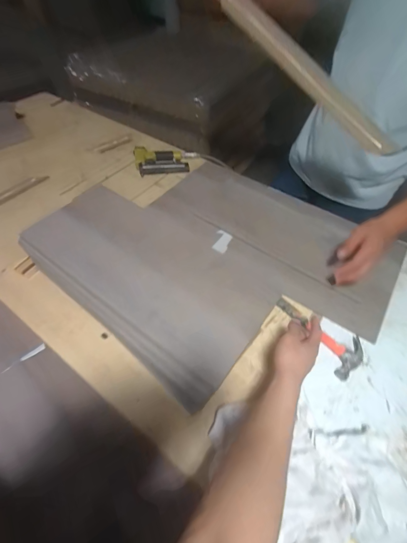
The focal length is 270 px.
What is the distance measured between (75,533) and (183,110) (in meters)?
1.738

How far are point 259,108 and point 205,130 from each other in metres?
0.576

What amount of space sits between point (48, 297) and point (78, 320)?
0.353ft

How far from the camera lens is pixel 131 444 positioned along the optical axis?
49.2 centimetres

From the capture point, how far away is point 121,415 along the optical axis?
1.727 feet

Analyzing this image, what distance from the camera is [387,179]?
0.825 meters

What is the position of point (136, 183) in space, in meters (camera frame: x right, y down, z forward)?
(-0.235, -0.310, 0.942)

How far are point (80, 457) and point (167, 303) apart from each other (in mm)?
307

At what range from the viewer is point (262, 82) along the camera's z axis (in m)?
1.733

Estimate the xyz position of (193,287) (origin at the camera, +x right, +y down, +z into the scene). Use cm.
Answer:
(-2.0, 3.2, 52.4)

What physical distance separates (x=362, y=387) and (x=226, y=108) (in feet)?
5.781

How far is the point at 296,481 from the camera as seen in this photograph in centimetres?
40.1

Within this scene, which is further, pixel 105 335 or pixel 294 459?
pixel 105 335

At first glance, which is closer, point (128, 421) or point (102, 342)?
point (128, 421)

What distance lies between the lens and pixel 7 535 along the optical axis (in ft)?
1.283

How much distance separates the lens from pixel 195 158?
1.018 m

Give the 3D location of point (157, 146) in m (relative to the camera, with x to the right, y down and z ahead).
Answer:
(-0.190, -0.521, 1.122)

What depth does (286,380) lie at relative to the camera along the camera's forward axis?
39.1cm

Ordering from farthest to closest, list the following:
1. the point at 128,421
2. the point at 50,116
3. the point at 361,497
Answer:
the point at 50,116, the point at 128,421, the point at 361,497

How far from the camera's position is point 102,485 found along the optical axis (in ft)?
1.467

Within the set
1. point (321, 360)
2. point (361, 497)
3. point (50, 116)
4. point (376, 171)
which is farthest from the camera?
point (50, 116)

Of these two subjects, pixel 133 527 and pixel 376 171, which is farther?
pixel 376 171

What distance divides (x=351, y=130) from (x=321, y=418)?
2.003ft
